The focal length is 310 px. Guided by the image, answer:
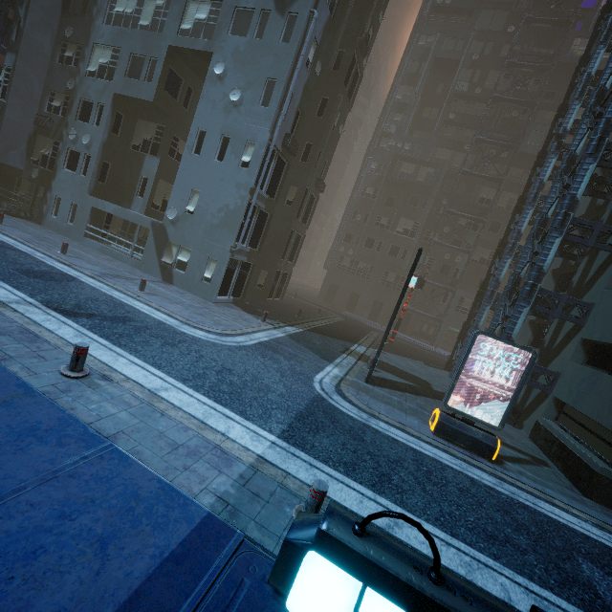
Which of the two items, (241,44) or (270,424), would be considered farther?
(241,44)

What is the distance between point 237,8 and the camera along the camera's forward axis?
15.2 metres

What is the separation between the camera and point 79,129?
18.4 meters

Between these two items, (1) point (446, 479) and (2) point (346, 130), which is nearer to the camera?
(1) point (446, 479)

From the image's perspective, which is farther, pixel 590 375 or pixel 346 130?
pixel 346 130

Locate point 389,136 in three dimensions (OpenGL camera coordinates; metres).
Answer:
(10.07, 20.42, -36.81)

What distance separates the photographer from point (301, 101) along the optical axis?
16234 mm

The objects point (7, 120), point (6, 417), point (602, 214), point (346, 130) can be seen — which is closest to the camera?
point (6, 417)

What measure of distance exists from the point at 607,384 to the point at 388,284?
2876 cm

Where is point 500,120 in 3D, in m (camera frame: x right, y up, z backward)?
(21.14, 20.11, -33.25)

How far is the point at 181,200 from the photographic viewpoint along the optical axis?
53.2ft

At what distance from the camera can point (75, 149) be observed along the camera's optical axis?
61.1 feet

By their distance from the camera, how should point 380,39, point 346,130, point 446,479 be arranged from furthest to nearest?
point 380,39 > point 346,130 > point 446,479

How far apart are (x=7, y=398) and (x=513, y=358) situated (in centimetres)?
1531

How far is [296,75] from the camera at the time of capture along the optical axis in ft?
47.1

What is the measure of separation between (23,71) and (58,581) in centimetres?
2786

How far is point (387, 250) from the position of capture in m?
35.5

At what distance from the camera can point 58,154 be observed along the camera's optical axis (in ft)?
62.3

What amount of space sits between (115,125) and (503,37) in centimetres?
4029

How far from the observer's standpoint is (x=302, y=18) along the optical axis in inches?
554

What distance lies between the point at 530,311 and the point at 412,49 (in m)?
37.1

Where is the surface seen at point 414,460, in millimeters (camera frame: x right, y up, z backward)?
(2602, -3702, -7336)

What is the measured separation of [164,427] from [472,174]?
3817cm
